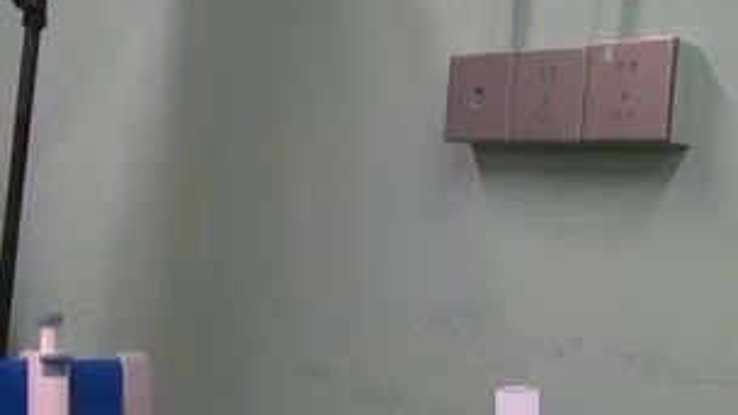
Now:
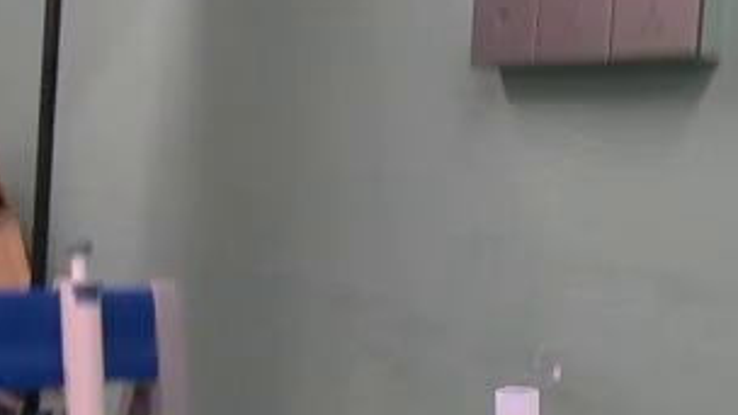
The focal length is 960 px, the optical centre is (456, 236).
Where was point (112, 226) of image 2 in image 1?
[78, 283]
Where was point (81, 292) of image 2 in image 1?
[48, 365]
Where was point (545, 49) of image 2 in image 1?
[518, 129]
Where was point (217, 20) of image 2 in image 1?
[192, 82]
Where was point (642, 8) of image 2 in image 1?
[614, 94]
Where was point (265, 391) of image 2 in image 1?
out of view
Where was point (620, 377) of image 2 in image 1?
out of view
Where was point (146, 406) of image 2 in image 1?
out of view
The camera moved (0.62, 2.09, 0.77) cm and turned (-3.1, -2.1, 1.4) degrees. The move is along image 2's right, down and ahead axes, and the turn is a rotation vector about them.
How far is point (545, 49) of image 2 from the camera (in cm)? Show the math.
Same point in image 1: (518, 129)
Lens distortion: small
Without the rotation = (518, 129) rotated by (3.1, 2.1, -1.4) degrees = (551, 74)
Parallax in y = 74 − 49 = 25 px
Pixels from centre = 74 − 236 = -162 px
Depth = (focal length × move down − pixels from centre × move ahead) / parallax = (960 × 2.09 − (-162) × 0.77) / 25 = (2006.4 − (-124.74)) / 25 = 2131.14 / 25 = 85.2 cm
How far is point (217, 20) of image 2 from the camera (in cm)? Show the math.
Same point in image 1: (192, 82)
Lens distortion: small
Without the rotation = (192, 82) rotated by (3.1, 2.1, -1.4) degrees = (223, 36)
Parallax in y = 36 − 20 = 16 px
Pixels from centre = 36 − 236 = -200 px
Depth = (focal length × move down − pixels from centre × move ahead) / parallax = (960 × 2.09 − (-200) × 0.77) / 16 = (2006.4 − (-154)) / 16 = 2160.4 / 16 = 135.0 cm
